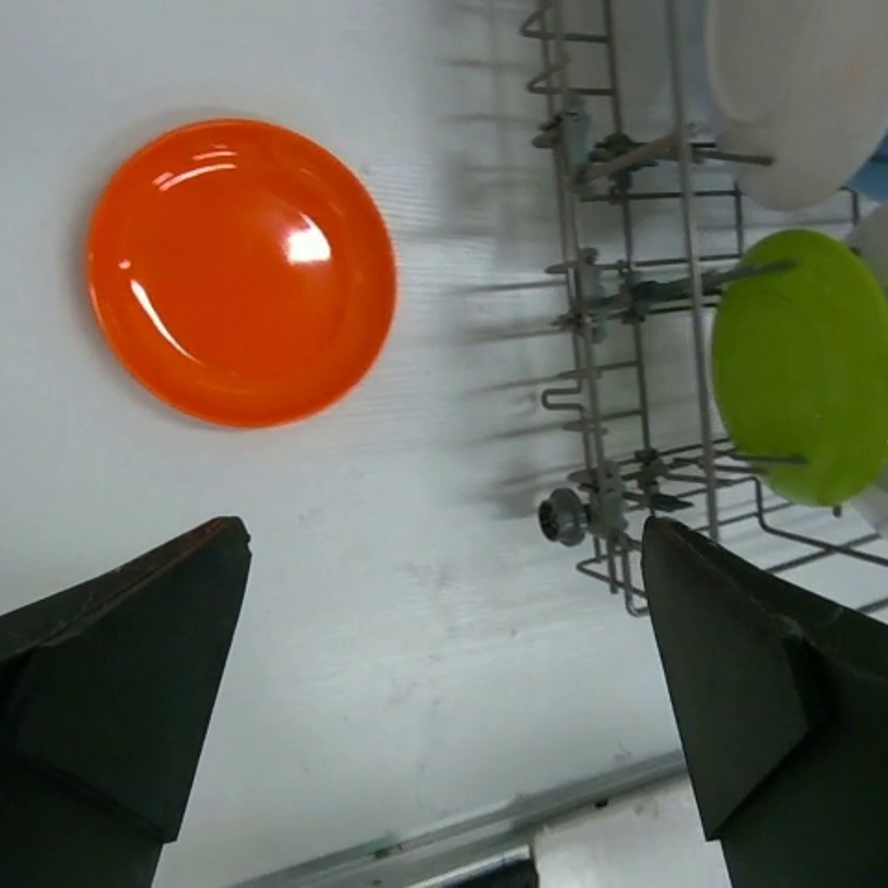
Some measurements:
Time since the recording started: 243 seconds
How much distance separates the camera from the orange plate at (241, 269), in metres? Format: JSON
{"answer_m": 0.365}
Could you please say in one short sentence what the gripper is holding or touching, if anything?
The gripper does not appear to be holding anything.
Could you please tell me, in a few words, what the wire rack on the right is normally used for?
Holding dishes in a dishwasher
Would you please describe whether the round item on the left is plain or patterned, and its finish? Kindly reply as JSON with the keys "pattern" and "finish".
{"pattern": "plain", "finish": "glossy"}
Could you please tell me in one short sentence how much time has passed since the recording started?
It has been 243 seconds since the recording started.
